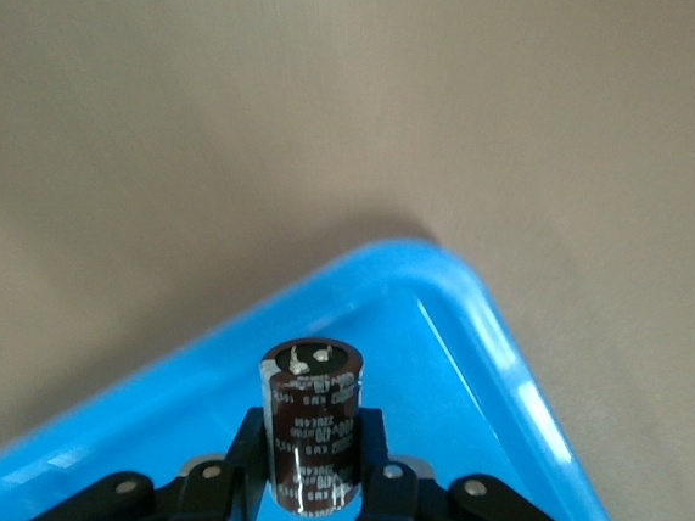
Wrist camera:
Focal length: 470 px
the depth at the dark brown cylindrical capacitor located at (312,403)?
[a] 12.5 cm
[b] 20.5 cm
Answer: [a]
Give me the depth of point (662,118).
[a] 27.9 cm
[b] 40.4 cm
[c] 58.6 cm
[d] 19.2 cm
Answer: [d]
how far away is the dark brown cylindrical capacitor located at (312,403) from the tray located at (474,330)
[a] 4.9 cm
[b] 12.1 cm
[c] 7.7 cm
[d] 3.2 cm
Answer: [c]
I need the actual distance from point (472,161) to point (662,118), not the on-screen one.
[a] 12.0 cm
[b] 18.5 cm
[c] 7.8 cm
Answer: [c]
